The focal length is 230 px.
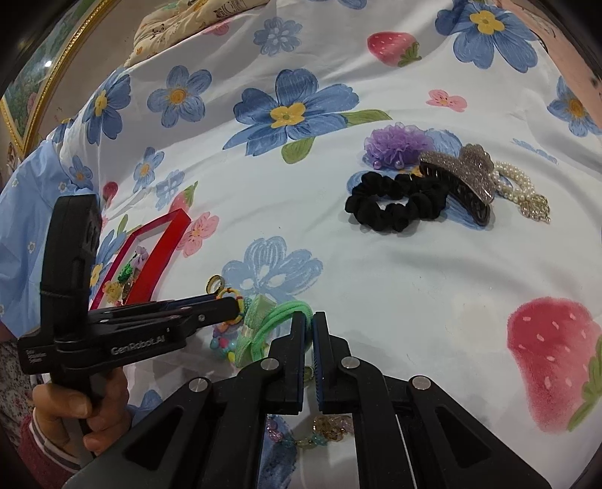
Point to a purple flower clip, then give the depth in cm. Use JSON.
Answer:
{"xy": [398, 141], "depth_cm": 21.8}

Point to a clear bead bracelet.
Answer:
[320,429]

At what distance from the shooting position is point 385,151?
22.6 centimetres

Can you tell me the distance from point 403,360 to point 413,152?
0.679 ft

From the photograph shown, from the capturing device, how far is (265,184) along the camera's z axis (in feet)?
0.963

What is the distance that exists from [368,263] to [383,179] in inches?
2.95

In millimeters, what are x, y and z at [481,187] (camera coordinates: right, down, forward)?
(143, -58, 142)

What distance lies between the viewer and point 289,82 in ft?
1.304

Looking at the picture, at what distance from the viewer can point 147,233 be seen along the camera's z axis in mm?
387

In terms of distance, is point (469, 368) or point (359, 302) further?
point (359, 302)

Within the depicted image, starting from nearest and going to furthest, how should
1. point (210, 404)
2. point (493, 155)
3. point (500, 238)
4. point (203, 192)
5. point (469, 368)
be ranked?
point (210, 404) → point (469, 368) → point (500, 238) → point (493, 155) → point (203, 192)

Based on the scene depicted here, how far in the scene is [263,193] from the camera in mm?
282

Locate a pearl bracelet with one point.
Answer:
[519, 187]

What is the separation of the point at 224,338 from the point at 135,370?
0.133 m

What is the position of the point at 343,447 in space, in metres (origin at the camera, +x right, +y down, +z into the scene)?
(0.021, 0.106, 0.097)

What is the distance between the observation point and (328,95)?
38.3 centimetres

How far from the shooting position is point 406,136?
0.708ft

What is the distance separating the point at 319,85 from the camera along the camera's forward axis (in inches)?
15.60

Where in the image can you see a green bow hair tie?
[278, 320]

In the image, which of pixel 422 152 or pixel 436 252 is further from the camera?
pixel 422 152

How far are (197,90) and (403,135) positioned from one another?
1.586ft

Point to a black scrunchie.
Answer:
(395, 203)
